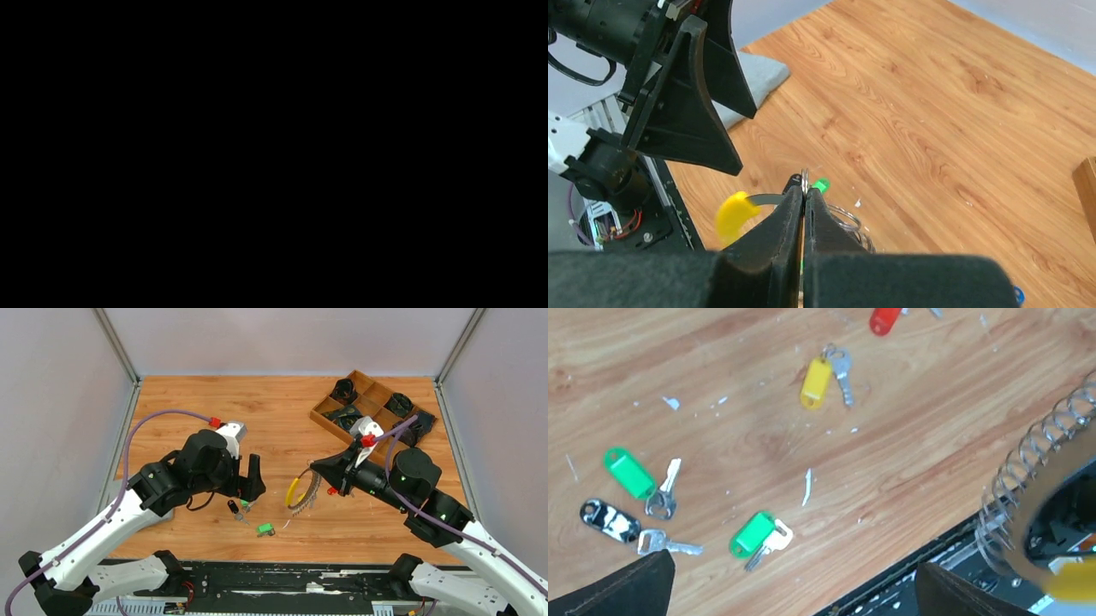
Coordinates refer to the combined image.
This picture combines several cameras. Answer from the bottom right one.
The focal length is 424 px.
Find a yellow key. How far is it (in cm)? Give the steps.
Location: (815, 382)
Edges: (807, 408), (823, 358)
Span in pixels = sqrt((823 - 807)^2 + (408 - 358)^2) = 52 px
Physical span ≈ 4.8 cm
Distance = focal length * physical span / span in pixels = 424 * 4.8 / 52 = 39.1 cm
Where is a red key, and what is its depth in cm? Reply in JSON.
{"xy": [885, 311], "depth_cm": 39.7}
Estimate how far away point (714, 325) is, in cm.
35.5
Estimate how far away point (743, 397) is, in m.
0.37
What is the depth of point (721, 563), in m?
0.37
